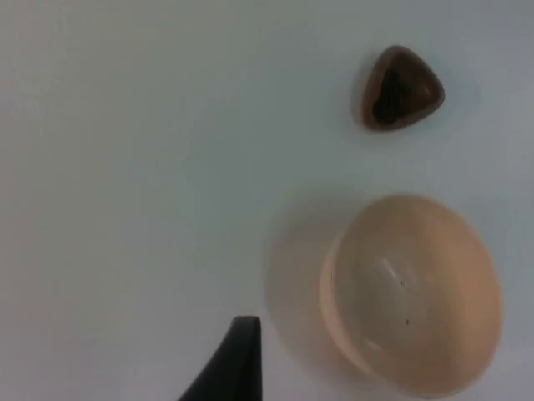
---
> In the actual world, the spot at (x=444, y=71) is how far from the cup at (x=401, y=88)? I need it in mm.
91 millimetres
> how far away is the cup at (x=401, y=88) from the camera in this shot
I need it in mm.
479 millimetres
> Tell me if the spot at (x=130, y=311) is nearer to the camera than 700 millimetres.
yes
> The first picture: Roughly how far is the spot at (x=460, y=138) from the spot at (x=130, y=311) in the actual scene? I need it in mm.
361 millimetres
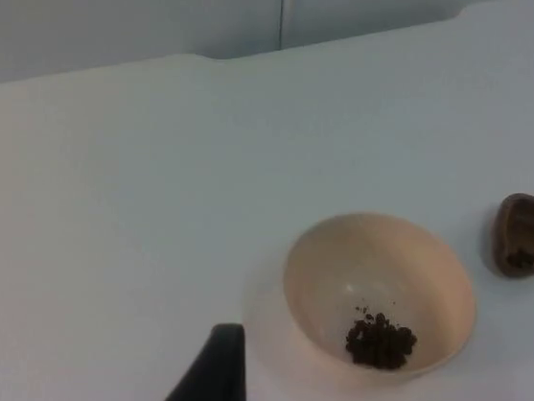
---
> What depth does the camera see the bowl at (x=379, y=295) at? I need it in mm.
512 millimetres
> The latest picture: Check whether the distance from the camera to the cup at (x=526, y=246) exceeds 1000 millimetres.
no
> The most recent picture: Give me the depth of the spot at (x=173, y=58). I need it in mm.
744 millimetres
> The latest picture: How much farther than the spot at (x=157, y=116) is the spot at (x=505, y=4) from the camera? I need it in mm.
202 millimetres
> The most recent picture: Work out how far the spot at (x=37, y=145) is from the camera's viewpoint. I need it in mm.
627 millimetres
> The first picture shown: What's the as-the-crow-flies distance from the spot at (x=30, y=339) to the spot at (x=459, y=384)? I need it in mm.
298 millimetres
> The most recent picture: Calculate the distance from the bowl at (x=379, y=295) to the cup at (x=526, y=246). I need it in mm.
151 millimetres
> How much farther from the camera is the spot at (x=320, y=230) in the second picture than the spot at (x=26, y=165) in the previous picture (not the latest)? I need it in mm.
126 millimetres
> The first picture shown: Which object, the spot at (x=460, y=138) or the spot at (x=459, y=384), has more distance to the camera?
the spot at (x=460, y=138)
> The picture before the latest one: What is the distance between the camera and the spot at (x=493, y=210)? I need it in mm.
505 millimetres
